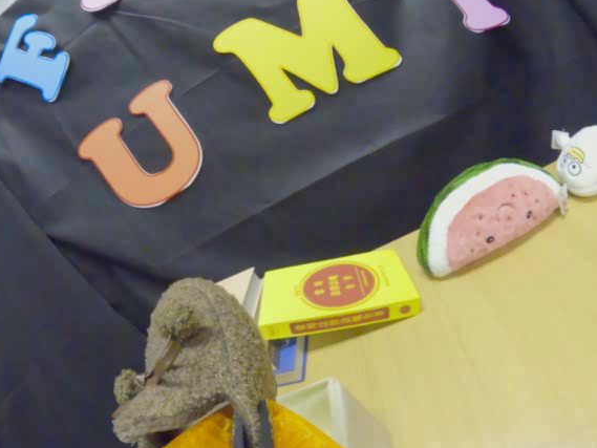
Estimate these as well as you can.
I need the length of the yellow book at [352, 292].
A) 11 in B) 7 in
Answer:
A
Quick check: how far is the watermelon-slice plush at [505, 194] from the yellow book at [352, 292]?
A) 28 in B) 6 in C) 13 in
Answer:
C
What's the range from the camera to the watermelon-slice plush?
A) 11 in B) 31 in C) 6 in D) 18 in
Answer:
D
Please report the distance between the lens and the yellow book at [352, 292].
A) 22 in B) 12 in
Answer:
A
